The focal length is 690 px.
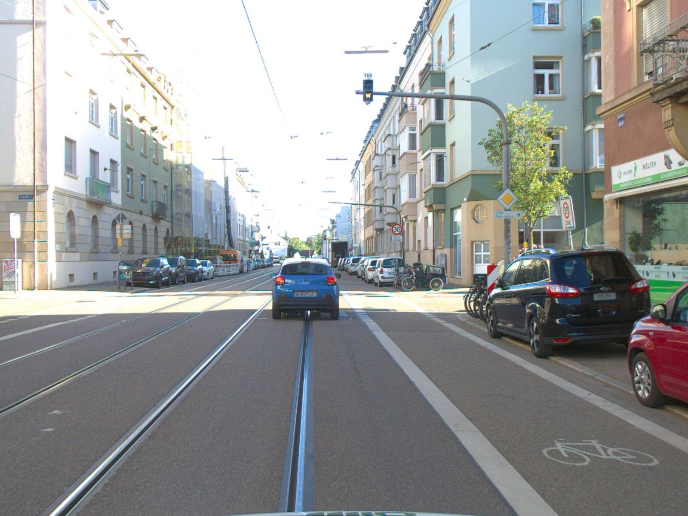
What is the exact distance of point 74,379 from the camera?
29.9 feet

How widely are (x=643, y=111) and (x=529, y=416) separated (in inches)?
454

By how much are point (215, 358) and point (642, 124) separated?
11333 millimetres

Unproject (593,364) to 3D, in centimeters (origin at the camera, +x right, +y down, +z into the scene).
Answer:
(366, 150, 1032)

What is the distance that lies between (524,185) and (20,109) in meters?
23.4

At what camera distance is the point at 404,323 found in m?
16.5

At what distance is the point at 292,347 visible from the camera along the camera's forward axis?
39.1ft

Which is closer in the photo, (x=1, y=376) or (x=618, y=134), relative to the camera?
(x=1, y=376)

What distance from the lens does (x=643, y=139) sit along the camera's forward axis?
53.1ft

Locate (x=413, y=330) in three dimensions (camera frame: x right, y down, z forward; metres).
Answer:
(1.51, 1.50, 15.10)

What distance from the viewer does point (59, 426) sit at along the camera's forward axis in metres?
6.39

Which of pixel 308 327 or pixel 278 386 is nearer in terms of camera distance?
pixel 278 386

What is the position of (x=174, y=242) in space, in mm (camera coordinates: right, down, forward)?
(-14852, -1256, 60492)

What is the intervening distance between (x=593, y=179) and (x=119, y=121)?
2894cm

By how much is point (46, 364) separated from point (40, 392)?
2.22 m

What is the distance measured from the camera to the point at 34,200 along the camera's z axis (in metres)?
32.2

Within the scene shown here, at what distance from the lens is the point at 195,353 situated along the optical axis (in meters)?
11.3

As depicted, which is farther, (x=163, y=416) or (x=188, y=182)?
(x=188, y=182)

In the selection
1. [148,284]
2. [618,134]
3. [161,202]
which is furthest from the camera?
[161,202]

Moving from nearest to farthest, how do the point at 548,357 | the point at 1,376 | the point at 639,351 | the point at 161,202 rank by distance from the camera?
the point at 639,351 < the point at 1,376 < the point at 548,357 < the point at 161,202

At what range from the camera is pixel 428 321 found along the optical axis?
1715cm

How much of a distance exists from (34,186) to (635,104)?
2651 centimetres

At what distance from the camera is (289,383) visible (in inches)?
334
